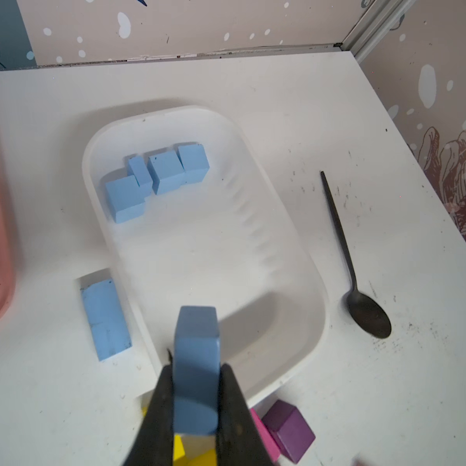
> Would the blue bar make it through a 1 cm-wide passage? Answer yes or no.
no
> What's the range from the camera to the blue bar (centimeters)? Roughly is fine.
23
> How much distance lies between the blue bar at pixel (106, 318) and the black spoon at pixel (348, 258), point to point (centimeters)? Roughly is fine.
29
